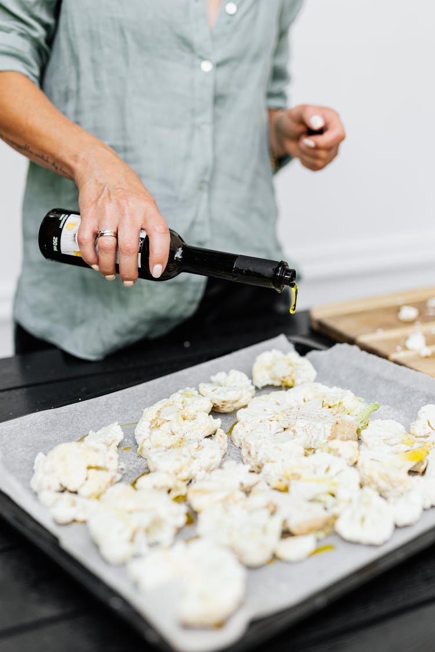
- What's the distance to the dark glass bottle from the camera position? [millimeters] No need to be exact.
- 980 millimeters
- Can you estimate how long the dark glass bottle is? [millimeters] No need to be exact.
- 253 millimeters
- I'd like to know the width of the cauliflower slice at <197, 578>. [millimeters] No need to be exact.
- 83 millimeters
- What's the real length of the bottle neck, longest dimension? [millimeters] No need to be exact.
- 113 millimeters
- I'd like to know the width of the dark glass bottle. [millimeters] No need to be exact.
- 49 millimeters
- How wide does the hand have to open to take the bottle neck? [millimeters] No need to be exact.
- 24 millimeters
